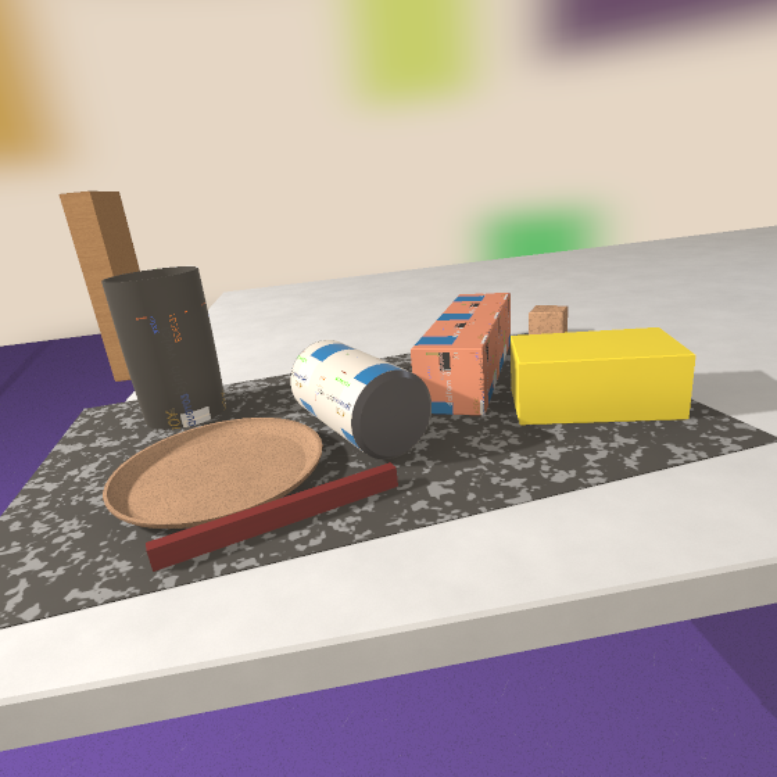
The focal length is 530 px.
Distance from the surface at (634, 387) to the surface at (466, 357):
13 centimeters
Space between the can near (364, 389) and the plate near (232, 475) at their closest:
1 centimeter
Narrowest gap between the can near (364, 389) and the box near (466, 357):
2 centimeters
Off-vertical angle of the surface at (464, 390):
0 degrees
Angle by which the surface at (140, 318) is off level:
90 degrees
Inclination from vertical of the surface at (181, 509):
90 degrees
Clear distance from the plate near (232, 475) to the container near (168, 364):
4 centimeters
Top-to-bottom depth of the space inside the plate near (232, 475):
1 centimeter
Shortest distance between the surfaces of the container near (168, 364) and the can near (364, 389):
8 centimeters
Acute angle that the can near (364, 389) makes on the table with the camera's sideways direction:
59 degrees
